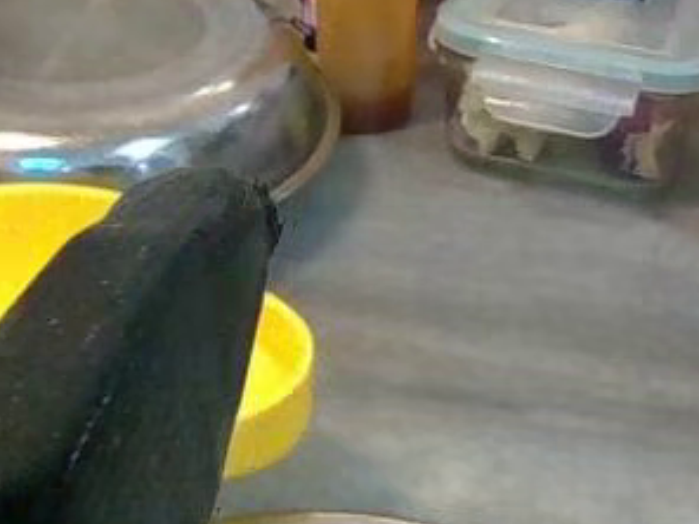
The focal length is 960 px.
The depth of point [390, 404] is 0.274 m.
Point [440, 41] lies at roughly 0.360 m from the camera.
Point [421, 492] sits 0.246 m from the camera.
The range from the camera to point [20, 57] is 0.324 m.
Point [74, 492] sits 0.063 m from the camera.
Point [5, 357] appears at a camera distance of 0.067 m.
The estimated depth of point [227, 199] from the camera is 0.089 m.
